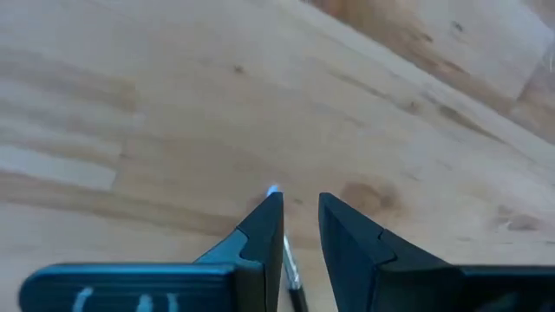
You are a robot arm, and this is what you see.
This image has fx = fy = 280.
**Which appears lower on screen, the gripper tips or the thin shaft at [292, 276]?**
the thin shaft at [292, 276]

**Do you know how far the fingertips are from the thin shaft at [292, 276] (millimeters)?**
55mm

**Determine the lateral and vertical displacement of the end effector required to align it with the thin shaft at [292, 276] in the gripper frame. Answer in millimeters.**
3mm to the left, 51mm down

